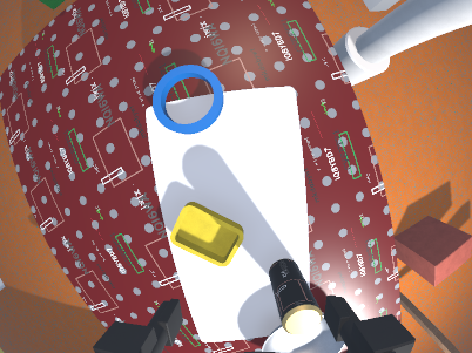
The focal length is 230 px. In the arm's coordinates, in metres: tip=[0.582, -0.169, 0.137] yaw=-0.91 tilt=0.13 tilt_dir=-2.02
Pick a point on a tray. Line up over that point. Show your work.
Tray: pixel (207, 235)
Where the gripper would land: (241, 209)
Gap right in the picture ≈ -0.056 m
Gap up in the picture ≈ -0.038 m
Picture right, in the arm's axes = (cos(yaw), sin(yaw)) = (cos(-0.91), sin(-0.91)) = (0.614, -0.790)
Picture up, in the arm's axes = (-sin(yaw), cos(yaw)) = (0.790, 0.614)
Move = gap right × picture right + gap up × picture up = -0.056 × (0.614, -0.790) + (-0.038) × (0.790, 0.614) = (-0.064, 0.021) m
Target = tip + move = (0.582, -0.169) + (-0.064, 0.021) = (0.518, -0.148) m
Length of the move = √((-0.064)² + 0.021²) = 0.067 m
Already lined up (within 0.02 m)? 0.067 ≥ 0.02, so no
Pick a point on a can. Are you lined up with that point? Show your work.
Can: pixel (294, 298)
Where the gripper would land: (241, 209)
Gap right in the picture ≈ 0.059 m
Gap up in the picture ≈ -0.088 m
Picture right, in the arm's axes = (cos(yaw), sin(yaw)) = (cos(-0.91), sin(-0.91)) = (0.614, -0.790)
Picture up, in the arm's axes = (-sin(yaw), cos(yaw)) = (0.790, 0.614)
Move = gap right × picture right + gap up × picture up = 0.059 × (0.614, -0.790) + (-0.088) × (0.790, 0.614) = (-0.033, -0.101) m
Target = tip + move = (0.582, -0.169) + (-0.033, -0.101) = (0.549, -0.270) m
Length of the move = √((-0.033)² + (-0.101)²) = 0.106 m
Lined up (within 0.02 m)? 0.106 ≥ 0.02, so no
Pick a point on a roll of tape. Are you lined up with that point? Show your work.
Roll of tape: pixel (170, 82)
Where the gripper would land: (241, 209)
Gap right in the picture ≈ -0.099 m
Gap up in the picture ≈ 0.197 m
Picture right, in the arm's axes = (cos(yaw), sin(yaw)) = (cos(-0.91), sin(-0.91)) = (0.614, -0.790)
Picture up, in the arm's axes = (-sin(yaw), cos(yaw)) = (0.790, 0.614)
Move = gap right × picture right + gap up × picture up = -0.099 × (0.614, -0.790) + 0.197 × (0.790, 0.614) = (0.095, 0.199) m
Target = tip + move = (0.582, -0.169) + (0.095, 0.199) = (0.677, 0.030) m
Length of the move = √(0.095² + 0.199²) = 0.221 m
Lined up (within 0.02 m)? 0.221 ≥ 0.02, so no
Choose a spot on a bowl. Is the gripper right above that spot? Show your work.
Bowl: pixel (305, 344)
Where the gripper would land: (241, 209)
Gap right in the picture ≈ 0.128 m
Gap up in the picture ≈ -0.313 m
Picture right, in the arm's axes = (cos(yaw), sin(yaw)) = (cos(-0.91), sin(-0.91)) = (0.614, -0.790)
Picture up, in the arm's axes = (-sin(yaw), cos(yaw)) = (0.790, 0.614)
Move = gap right × picture right + gap up × picture up = 0.128 × (0.614, -0.790) + (-0.313) × (0.790, 0.614) = (-0.169, -0.293) m
Target = tip + move = (0.582, -0.169) + (-0.169, -0.293) = (0.413, -0.462) m
Length of the move = √((-0.169)² + (-0.293)²) = 0.338 m
Lined up (within 0.02 m)? 0.338 ≥ 0.02, so no
